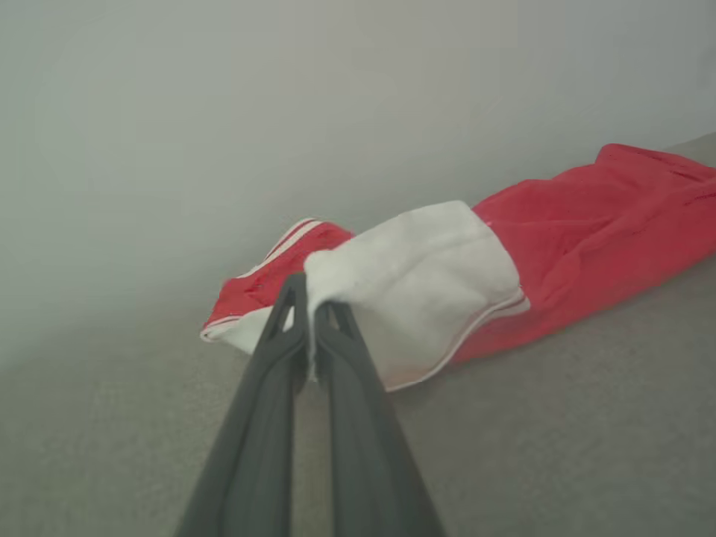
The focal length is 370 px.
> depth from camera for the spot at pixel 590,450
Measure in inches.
7 in
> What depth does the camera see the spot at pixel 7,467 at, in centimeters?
20 cm
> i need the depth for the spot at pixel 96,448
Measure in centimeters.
21 cm
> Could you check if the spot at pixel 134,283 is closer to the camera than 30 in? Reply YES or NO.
YES
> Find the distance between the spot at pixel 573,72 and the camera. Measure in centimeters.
46 cm
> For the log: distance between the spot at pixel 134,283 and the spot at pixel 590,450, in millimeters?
503 mm
